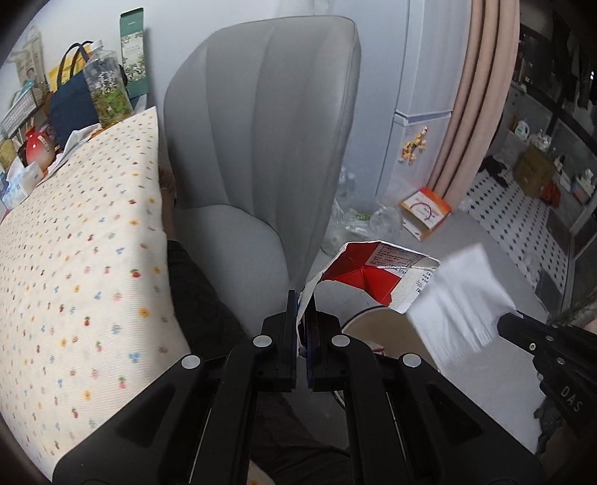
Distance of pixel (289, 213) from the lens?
Around 0.409 m

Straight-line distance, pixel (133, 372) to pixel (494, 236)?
Around 1.636 m

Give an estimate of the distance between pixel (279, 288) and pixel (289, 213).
Around 0.148 m

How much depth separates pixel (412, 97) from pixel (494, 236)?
Around 0.465 m

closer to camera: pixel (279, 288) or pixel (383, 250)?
Pixel (383, 250)

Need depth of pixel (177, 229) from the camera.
Around 0.526 m

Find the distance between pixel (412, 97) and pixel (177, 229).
Around 0.815 m

